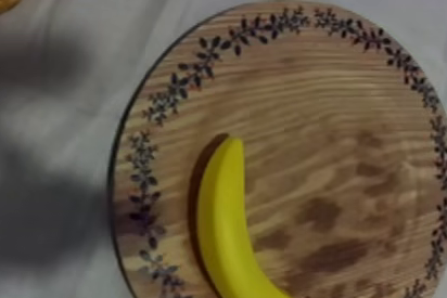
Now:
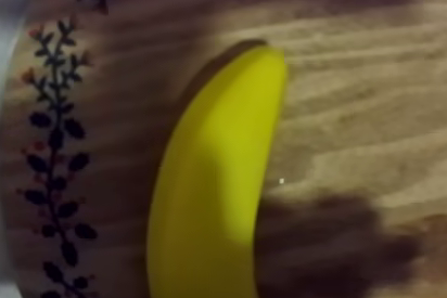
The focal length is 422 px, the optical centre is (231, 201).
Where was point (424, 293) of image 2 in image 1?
[320, 238]
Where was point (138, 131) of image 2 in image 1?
[181, 179]
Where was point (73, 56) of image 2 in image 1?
[149, 147]
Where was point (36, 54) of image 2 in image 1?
[131, 147]
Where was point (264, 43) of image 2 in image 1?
[228, 135]
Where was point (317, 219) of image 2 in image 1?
[262, 208]
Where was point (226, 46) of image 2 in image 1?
[212, 137]
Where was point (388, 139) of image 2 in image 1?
[286, 168]
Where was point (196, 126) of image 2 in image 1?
[214, 170]
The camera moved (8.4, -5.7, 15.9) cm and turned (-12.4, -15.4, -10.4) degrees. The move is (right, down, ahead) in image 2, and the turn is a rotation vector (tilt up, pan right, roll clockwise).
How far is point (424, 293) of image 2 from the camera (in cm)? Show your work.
Match in image 1: (320, 238)
Lens distortion: too large to triangulate
Depth ≈ 15.6 cm
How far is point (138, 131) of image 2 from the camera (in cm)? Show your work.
Match in image 1: (181, 179)
Lens distortion: small
Without the rotation = (181, 179) rotated by (12.4, 15.4, 10.4) degrees = (309, 86)
Parallax in x = 309 - 138 = 171 px
Pixels from centre = 309 - 231 = 78 px
Depth = (focal length · move right - pixels from centre · move ahead) / parallax = (422 · 8.4 - 78 · 15.9) / 171 = (3544.8 - 1240.2) / 171 = 2304.6 / 171 = 13.5 cm
